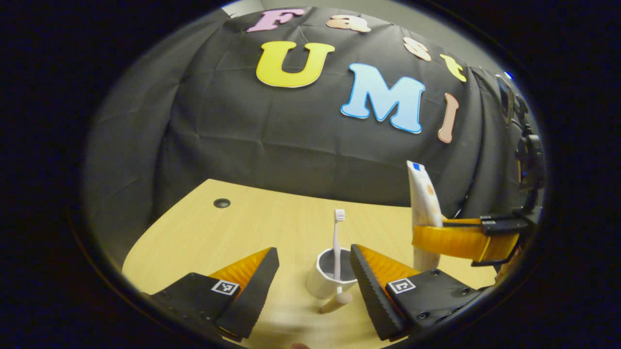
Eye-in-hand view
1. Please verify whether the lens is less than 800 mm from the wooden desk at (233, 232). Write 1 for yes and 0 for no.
1
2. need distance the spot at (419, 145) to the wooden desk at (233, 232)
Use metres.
~0.820 m
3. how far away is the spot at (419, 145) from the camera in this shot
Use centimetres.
~58.7 cm
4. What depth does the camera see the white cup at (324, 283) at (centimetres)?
~18.7 cm
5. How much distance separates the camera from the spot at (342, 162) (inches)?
~23.9 in
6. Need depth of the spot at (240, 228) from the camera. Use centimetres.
~35.8 cm
